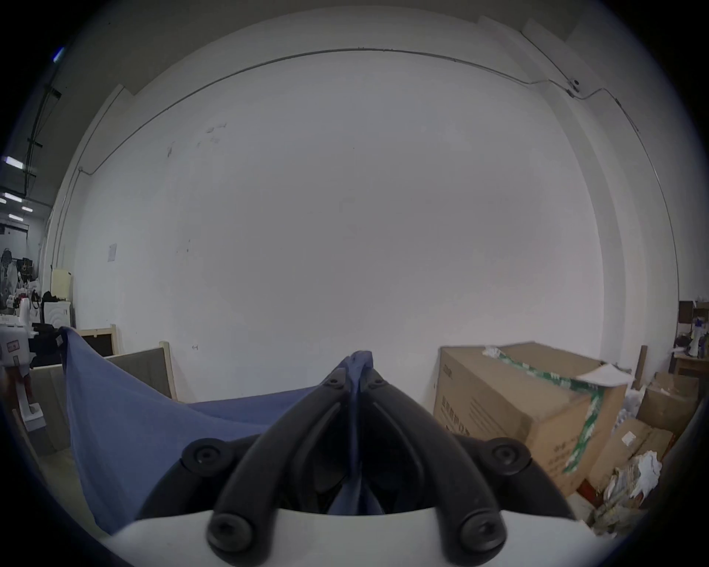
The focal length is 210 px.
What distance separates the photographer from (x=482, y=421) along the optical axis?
40.8 cm

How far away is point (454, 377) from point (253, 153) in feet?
4.84

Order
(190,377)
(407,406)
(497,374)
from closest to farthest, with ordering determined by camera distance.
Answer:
(407,406) → (497,374) → (190,377)

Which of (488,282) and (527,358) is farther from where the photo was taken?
(488,282)

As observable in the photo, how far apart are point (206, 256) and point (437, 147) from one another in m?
1.35

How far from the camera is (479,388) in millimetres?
465

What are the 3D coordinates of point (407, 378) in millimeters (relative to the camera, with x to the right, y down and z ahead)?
(230, 414, 837)

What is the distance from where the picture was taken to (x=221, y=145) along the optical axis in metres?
1.00

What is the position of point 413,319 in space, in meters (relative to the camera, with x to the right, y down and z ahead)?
(0.250, 0.148, 0.853)

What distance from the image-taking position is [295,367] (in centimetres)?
87.3

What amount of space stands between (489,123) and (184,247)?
78.66 inches

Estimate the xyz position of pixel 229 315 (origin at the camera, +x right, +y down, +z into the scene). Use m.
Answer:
(-0.613, 0.154, 0.913)

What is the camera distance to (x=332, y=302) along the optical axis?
2.892 ft

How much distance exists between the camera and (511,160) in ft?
2.77

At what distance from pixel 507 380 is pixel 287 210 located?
107.7 cm

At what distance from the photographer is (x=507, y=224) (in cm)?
83.5

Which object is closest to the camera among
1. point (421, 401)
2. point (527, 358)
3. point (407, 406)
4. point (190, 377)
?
point (407, 406)

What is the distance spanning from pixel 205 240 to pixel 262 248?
39.1cm

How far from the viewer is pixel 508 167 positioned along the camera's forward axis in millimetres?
844

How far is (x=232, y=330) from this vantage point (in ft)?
2.97

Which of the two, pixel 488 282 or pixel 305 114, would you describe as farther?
pixel 305 114

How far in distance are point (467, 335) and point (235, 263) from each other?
3.742 feet

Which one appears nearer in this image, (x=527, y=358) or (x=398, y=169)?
(x=527, y=358)
